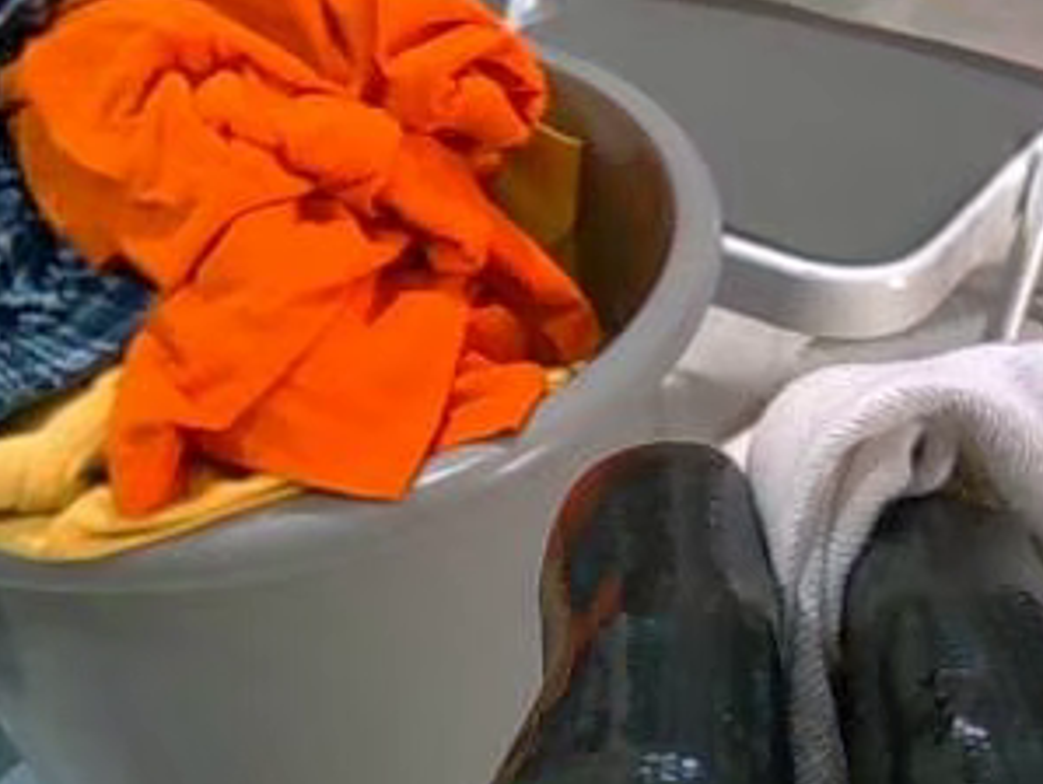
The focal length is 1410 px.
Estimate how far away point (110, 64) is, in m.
0.409
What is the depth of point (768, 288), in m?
0.774
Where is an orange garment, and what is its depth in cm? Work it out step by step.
Pixel: (267, 113)
Edges: (91, 258), (528, 134)
Size in pixels = sqrt((528 - 91)^2 + (258 - 134)^2) = 454 px
True size: about 13.6 cm
Depth = focal length * true size / size in pixels = 1410 * 13.6 / 454 = 42.2 cm
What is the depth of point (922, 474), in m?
0.091
